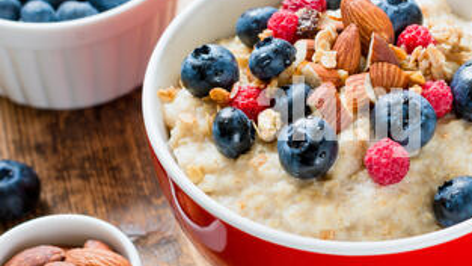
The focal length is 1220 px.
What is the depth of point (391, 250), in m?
0.301
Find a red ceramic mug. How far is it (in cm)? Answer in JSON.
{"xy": [419, 257], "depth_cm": 30.5}
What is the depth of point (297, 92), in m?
0.328
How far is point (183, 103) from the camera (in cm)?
33.7
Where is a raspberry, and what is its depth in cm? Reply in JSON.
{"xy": [305, 0], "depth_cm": 35.1}
